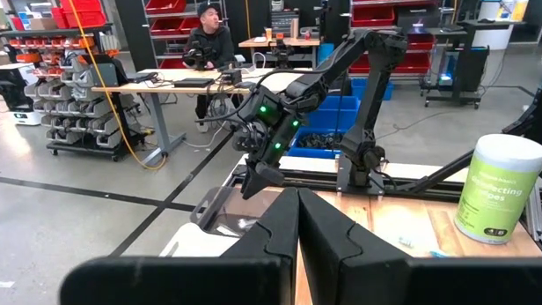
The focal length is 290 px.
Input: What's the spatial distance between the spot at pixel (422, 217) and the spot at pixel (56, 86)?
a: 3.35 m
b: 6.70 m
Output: a
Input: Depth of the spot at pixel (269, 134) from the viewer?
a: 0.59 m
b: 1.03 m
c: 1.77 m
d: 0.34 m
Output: a
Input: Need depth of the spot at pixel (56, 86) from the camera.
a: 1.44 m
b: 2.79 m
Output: b
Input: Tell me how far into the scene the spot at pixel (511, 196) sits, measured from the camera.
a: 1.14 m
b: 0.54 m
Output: b
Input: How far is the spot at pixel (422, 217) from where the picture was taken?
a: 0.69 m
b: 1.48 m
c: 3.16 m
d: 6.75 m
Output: a
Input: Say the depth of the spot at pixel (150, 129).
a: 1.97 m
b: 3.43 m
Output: b
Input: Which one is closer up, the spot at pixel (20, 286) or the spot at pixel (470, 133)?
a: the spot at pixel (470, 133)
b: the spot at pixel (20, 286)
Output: b
